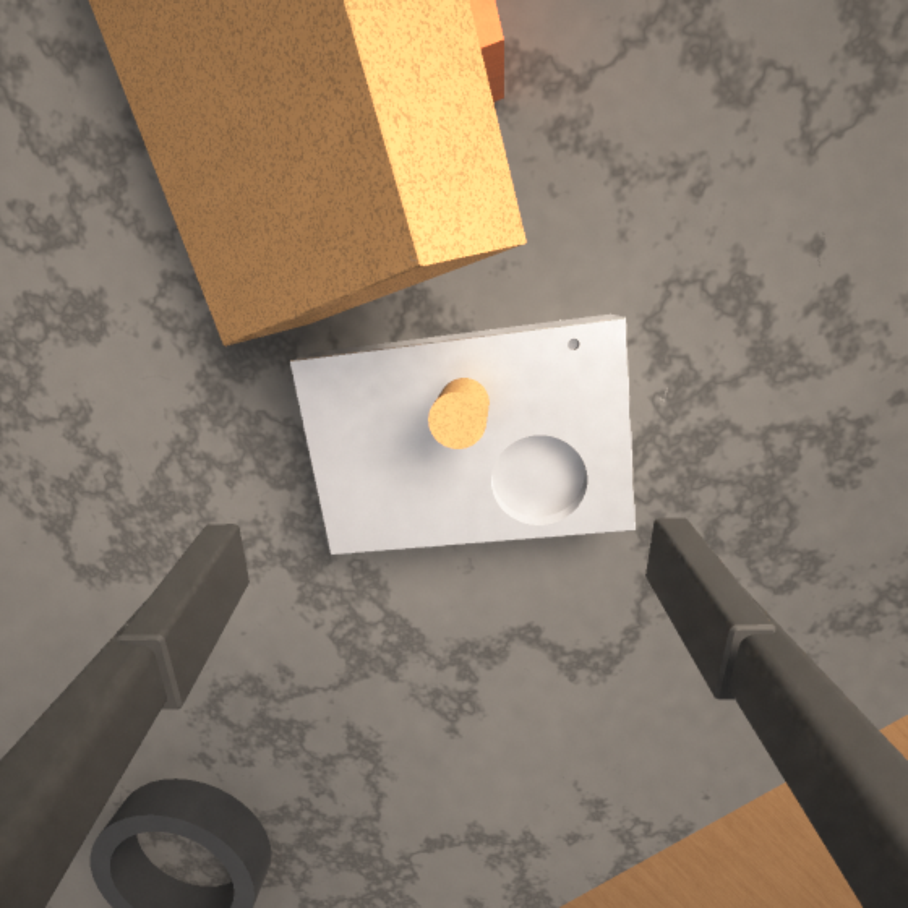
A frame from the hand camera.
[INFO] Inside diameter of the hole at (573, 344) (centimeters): 0.4 centimetres
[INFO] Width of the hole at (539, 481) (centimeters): 3.9 centimetres
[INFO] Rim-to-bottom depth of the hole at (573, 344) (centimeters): 0.3 centimetres
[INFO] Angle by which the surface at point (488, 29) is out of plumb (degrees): 90°
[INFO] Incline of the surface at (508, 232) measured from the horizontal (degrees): 50°
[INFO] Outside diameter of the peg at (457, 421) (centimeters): 2.0 centimetres
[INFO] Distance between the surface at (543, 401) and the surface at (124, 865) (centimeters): 38.1 centimetres
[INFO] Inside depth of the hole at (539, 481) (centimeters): 0.9 centimetres
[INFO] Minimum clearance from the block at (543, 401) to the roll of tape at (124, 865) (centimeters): 19.7 centimetres
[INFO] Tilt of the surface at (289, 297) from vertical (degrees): 50°
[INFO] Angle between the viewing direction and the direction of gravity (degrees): 17°
